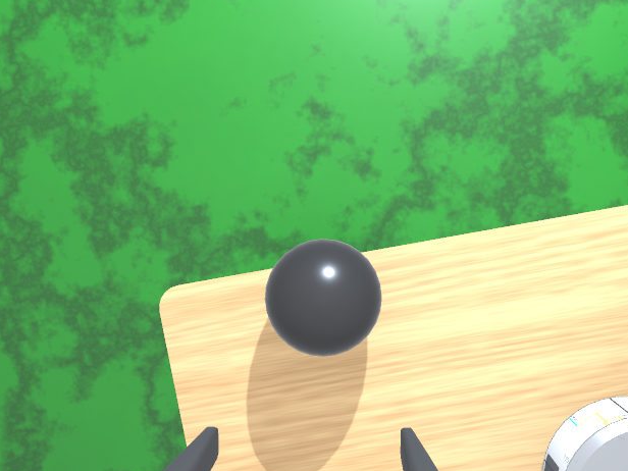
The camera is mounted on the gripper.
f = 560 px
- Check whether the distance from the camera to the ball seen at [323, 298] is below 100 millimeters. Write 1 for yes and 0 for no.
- 0
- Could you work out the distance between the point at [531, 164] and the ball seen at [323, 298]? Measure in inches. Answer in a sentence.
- A string stretched from the point at [531, 164] to the ball seen at [323, 298] would measure 5.3 inches.
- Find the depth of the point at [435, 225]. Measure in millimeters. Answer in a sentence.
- The point at [435, 225] is at a depth of 295 millimeters.
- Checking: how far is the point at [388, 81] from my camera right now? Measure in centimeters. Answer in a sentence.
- In this image, the depth of the point at [388, 81] is roughly 29.3 centimeters.
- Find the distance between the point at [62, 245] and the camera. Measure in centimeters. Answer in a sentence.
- The camera sees the point at [62, 245] at a depth of 31.3 centimeters.
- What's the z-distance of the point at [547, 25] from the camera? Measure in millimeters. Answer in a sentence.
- Relative to the camera, the point at [547, 25] sits at a depth of 284 millimeters.
